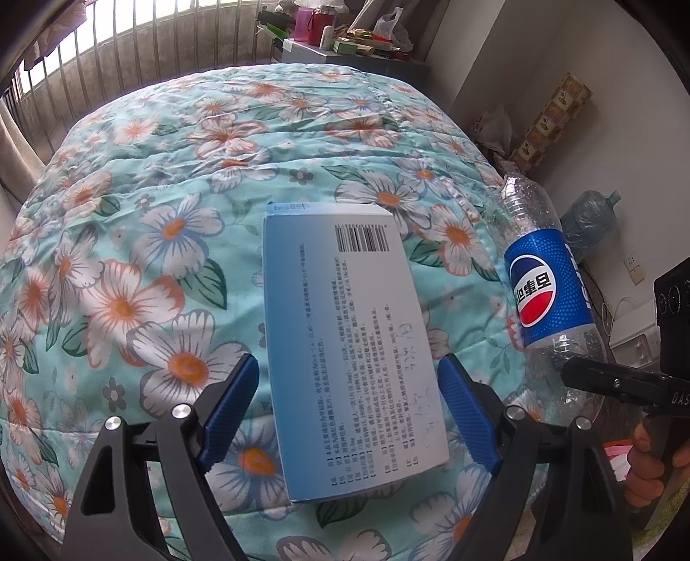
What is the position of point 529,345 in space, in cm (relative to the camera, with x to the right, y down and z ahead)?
(13.2, 3.9, 15.4)

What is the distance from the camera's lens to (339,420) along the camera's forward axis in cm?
9.1

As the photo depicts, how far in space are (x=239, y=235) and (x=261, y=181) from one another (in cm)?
5.1

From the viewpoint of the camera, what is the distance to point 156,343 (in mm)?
110

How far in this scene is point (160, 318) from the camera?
0.12m

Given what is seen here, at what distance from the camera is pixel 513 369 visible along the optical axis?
153 mm

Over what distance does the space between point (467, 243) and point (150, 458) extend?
0.736 feet

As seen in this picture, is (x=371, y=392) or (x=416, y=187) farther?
(x=416, y=187)

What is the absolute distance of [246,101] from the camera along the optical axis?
0.22 meters

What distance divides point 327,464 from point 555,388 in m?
0.19

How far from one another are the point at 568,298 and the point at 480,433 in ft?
0.42

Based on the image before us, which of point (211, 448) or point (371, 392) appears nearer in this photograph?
point (211, 448)

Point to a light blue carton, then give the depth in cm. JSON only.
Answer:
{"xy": [345, 328], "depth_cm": 10.8}

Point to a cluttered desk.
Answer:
(345,43)

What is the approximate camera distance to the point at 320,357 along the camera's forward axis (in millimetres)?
101

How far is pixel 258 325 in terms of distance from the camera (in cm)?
13.1

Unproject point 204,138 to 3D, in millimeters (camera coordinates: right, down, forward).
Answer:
(-128, -137, 186)

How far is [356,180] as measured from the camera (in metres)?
0.19

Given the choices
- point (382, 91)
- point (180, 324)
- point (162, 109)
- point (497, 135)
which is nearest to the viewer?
point (180, 324)

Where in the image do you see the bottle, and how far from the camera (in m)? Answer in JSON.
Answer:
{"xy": [548, 289], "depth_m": 0.143}

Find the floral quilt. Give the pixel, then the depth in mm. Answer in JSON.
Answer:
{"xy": [151, 216], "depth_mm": 141}

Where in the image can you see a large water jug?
[591,220]
